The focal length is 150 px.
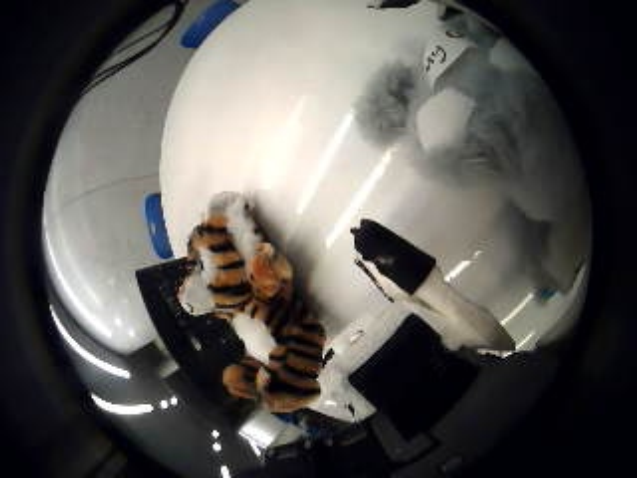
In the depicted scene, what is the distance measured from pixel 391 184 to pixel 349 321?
0.347 feet

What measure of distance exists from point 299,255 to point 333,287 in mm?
36

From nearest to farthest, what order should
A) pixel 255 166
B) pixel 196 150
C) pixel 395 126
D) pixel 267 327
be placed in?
pixel 395 126, pixel 267 327, pixel 255 166, pixel 196 150

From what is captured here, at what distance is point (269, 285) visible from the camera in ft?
0.29

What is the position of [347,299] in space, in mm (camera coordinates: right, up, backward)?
(23, -48, -106)

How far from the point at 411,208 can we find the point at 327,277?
74 mm

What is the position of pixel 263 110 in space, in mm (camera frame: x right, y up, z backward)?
(-44, 104, -97)

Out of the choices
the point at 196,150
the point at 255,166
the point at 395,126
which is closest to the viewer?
the point at 395,126

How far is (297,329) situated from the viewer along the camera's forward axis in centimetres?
9.1

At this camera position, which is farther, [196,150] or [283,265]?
[196,150]

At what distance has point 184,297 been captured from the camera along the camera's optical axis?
3.15 inches

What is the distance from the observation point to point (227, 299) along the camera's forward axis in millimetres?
91

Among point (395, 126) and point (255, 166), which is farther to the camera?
point (255, 166)

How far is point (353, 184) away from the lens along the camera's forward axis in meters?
0.08

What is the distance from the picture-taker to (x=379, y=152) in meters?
0.07

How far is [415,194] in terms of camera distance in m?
0.07

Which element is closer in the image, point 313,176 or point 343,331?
point 313,176

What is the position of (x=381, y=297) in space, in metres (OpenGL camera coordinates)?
(0.044, -0.042, -0.093)

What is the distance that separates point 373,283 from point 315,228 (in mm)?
54

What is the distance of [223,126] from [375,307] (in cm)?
22.8

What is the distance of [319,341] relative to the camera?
90 mm

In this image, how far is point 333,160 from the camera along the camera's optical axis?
84mm
